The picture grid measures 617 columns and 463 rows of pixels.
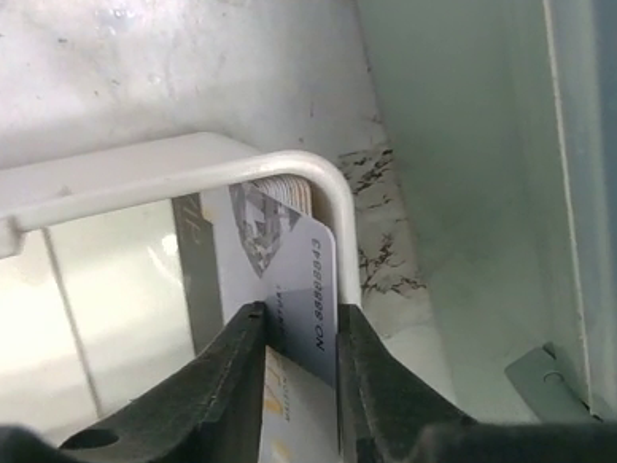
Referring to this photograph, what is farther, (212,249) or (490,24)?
(212,249)

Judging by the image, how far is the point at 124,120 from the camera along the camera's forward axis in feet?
0.584

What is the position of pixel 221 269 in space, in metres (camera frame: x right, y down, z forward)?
(-0.024, 0.011, 0.174)

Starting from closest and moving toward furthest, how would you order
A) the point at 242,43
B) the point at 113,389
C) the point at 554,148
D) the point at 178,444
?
the point at 178,444, the point at 554,148, the point at 242,43, the point at 113,389

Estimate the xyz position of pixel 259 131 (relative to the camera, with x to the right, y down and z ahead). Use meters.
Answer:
(-0.015, -0.031, 0.193)

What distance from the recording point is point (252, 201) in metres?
0.147

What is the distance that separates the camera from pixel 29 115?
0.555ft

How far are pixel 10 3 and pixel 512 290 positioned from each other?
0.472 feet

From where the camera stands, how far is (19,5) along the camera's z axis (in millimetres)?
160

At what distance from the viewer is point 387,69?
18.0 centimetres

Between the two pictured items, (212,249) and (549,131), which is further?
(212,249)

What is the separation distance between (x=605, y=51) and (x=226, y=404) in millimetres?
72

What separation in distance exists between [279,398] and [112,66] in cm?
10.0

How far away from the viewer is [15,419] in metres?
0.196

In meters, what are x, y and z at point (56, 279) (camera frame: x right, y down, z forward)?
(-0.074, 0.014, 0.186)

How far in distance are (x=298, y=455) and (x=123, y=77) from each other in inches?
4.42

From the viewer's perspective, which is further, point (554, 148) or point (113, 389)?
point (113, 389)

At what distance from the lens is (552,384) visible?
0.134 m

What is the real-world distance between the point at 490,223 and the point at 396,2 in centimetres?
6.0

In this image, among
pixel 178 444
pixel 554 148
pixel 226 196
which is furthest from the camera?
pixel 226 196

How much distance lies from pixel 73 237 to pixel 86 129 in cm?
3.2

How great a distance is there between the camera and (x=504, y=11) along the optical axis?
112 millimetres

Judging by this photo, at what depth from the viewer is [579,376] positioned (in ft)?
0.396
